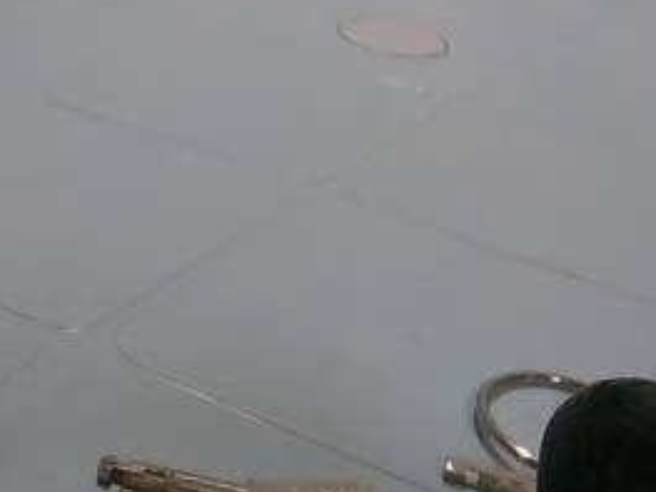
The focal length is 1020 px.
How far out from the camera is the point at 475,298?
0.942ft

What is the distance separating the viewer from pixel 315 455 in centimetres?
21.6

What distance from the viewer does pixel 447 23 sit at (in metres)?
0.510

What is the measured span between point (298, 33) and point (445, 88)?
74 millimetres

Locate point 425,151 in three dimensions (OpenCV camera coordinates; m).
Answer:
(0.033, -0.033, 0.369)

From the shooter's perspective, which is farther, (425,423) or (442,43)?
(442,43)

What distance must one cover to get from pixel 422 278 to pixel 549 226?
0.064 m

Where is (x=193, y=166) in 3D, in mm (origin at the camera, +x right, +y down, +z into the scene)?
(-44, -26, 323)

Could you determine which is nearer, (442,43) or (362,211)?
(362,211)

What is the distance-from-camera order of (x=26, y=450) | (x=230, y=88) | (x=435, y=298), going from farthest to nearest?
1. (x=230, y=88)
2. (x=435, y=298)
3. (x=26, y=450)

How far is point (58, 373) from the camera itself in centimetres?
22.2

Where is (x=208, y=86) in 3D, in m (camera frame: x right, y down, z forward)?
(-0.046, -0.060, 0.385)

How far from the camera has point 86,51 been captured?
394 millimetres

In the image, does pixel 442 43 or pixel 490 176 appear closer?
pixel 490 176

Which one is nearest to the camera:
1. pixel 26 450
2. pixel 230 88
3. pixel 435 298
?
pixel 26 450

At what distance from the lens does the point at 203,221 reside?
0.293m

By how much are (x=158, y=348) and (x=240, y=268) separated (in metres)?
0.046

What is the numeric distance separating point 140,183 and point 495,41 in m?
0.245

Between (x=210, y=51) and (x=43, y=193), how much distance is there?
148mm

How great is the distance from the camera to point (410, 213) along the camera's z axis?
32.4 centimetres

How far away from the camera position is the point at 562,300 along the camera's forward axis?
0.296m

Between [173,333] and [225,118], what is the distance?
136mm

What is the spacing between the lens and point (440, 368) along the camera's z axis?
0.832 ft
